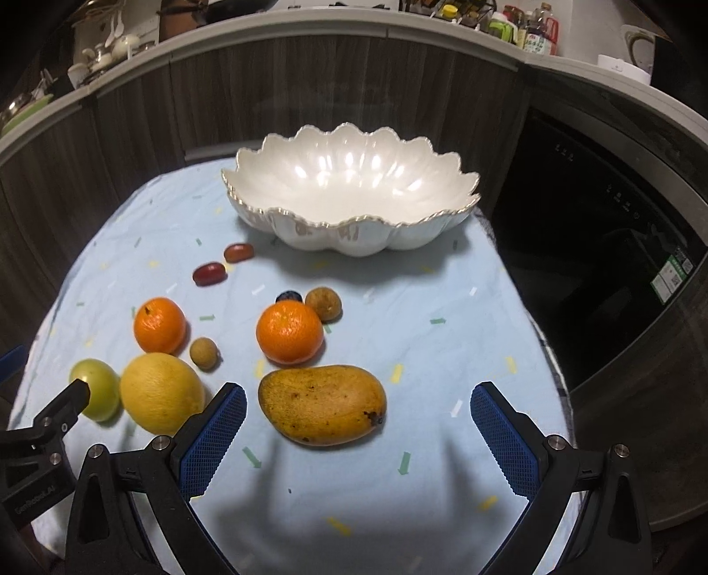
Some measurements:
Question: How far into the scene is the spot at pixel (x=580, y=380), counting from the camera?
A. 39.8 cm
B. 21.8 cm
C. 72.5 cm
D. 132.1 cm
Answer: A

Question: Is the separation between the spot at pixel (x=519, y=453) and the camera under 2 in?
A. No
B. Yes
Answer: A

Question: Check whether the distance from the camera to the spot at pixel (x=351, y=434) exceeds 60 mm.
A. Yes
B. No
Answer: A

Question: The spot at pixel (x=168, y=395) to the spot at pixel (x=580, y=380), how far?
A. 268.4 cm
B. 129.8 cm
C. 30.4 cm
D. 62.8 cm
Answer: D

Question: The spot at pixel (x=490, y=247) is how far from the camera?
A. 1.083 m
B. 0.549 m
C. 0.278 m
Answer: C

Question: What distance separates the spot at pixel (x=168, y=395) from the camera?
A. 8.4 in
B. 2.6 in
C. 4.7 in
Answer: C

